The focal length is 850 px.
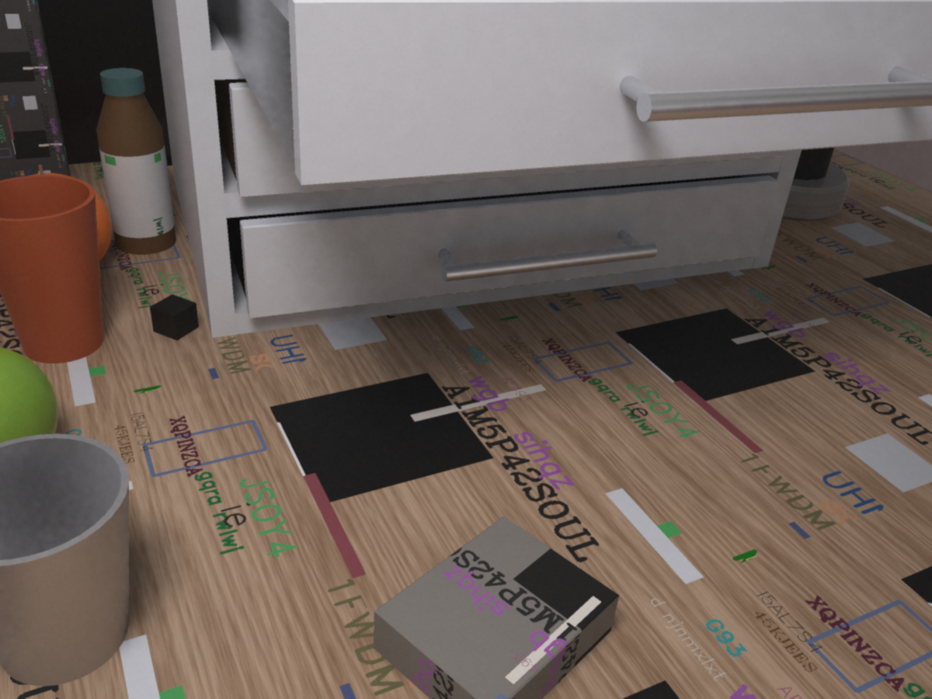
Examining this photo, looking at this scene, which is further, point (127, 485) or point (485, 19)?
point (127, 485)

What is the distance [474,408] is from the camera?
0.549m

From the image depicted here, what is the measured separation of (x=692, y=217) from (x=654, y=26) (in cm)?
34.7

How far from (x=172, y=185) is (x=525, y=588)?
0.591 m

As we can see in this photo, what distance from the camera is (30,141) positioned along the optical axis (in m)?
0.667

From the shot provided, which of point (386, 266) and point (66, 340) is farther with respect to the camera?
point (386, 266)

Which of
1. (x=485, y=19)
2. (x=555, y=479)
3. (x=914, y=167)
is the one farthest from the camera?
(x=914, y=167)

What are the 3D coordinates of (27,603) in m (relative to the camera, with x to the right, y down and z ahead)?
(-0.166, 0.096, 0.324)

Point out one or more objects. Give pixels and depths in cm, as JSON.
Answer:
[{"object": "box", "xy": [495, 620], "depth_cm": 37.4}, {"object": "block", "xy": [174, 317], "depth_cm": 58.0}]

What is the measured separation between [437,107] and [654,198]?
0.358 m

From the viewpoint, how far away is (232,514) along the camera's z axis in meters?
0.454

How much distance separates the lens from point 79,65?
96.3 cm

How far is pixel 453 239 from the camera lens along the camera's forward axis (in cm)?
61.2

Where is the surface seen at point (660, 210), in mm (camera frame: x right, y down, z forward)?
(152, -108, 666)

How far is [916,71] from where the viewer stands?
16.29 inches

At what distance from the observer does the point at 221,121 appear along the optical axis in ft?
1.973

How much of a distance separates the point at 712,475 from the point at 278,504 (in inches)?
9.95

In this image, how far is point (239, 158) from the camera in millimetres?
526
